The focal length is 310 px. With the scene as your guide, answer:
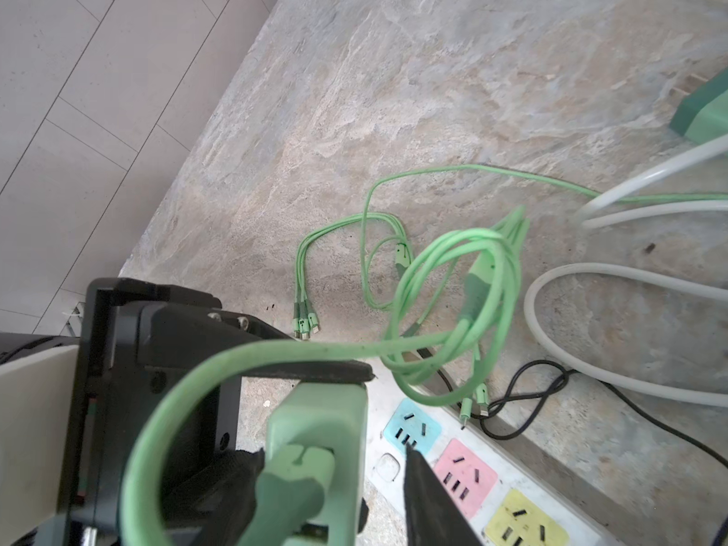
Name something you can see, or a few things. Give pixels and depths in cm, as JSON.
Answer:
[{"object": "strip", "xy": [466, 475], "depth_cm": 20.9}]

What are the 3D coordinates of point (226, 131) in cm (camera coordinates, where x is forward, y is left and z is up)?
(52.0, 23.9, 22.4)

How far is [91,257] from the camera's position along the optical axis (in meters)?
0.537

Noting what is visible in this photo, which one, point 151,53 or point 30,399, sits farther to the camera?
point 151,53

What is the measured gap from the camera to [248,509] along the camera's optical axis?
0.065 metres

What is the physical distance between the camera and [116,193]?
53.6 cm

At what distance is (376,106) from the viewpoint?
0.398 meters

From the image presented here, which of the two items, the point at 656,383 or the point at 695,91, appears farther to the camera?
the point at 695,91

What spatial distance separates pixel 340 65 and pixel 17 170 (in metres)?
0.509

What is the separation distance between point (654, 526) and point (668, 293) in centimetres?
13.8

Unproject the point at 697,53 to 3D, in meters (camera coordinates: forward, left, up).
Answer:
(0.278, -0.255, 0.157)

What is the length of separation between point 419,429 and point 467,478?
0.135ft

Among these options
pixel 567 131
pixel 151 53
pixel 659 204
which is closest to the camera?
pixel 659 204

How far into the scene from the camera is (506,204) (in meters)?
0.294

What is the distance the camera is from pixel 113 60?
0.480 meters

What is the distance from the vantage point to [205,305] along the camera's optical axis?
0.145 m

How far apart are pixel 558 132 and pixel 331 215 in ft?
0.751

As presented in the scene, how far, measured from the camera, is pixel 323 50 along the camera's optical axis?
48.0 cm
